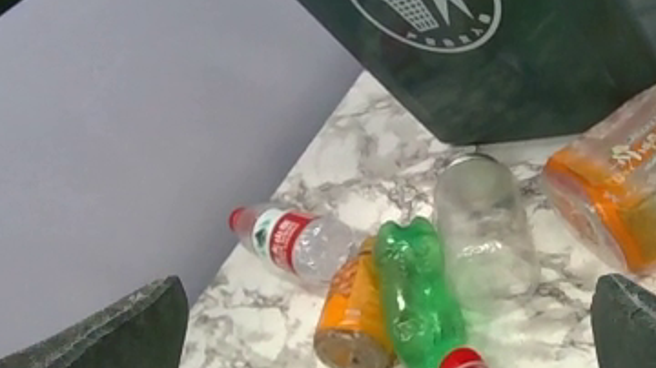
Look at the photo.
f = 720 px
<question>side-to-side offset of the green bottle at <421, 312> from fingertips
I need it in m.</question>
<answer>0.013m right</answer>
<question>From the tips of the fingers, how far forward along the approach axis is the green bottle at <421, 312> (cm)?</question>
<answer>19.5cm</answer>
